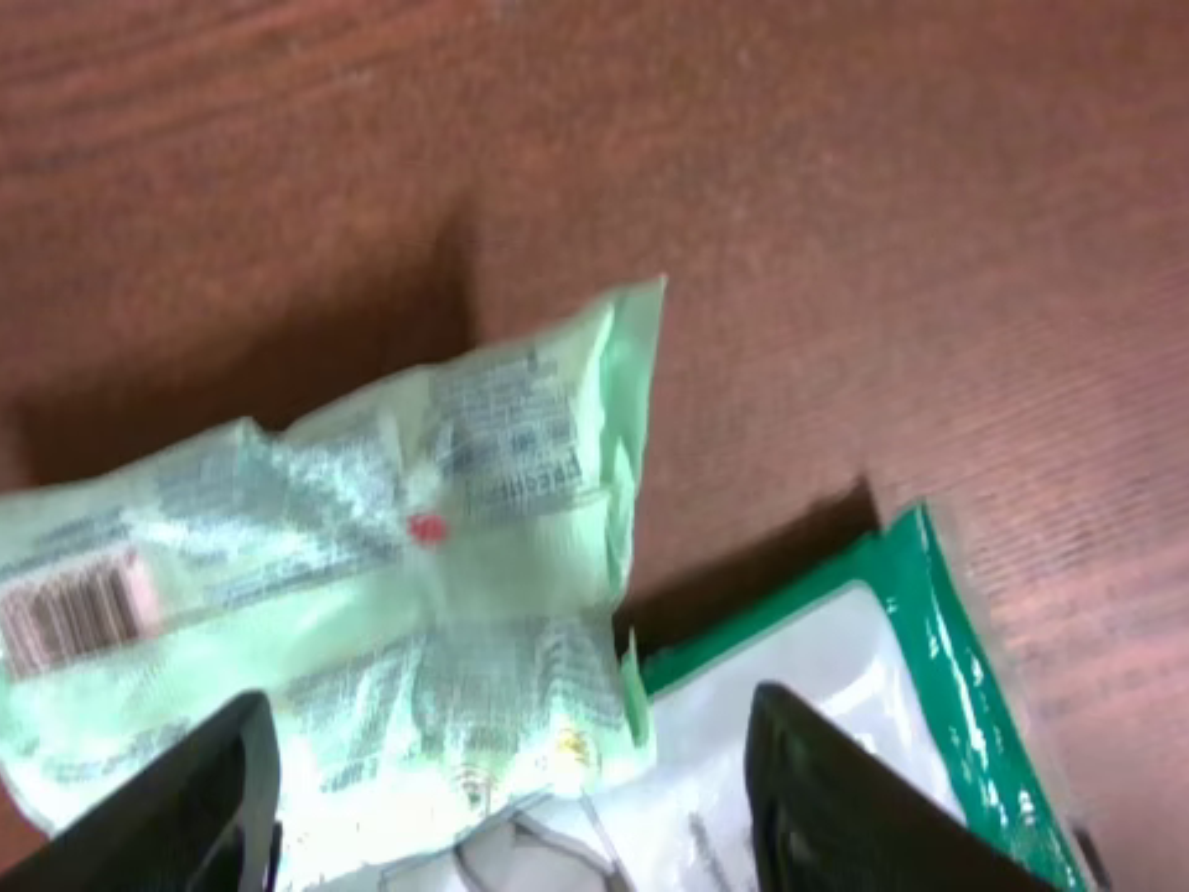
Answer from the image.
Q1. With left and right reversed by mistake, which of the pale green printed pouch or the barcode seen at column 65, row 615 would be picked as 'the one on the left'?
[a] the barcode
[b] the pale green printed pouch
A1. b

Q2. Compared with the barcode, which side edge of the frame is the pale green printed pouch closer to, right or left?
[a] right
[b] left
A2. a

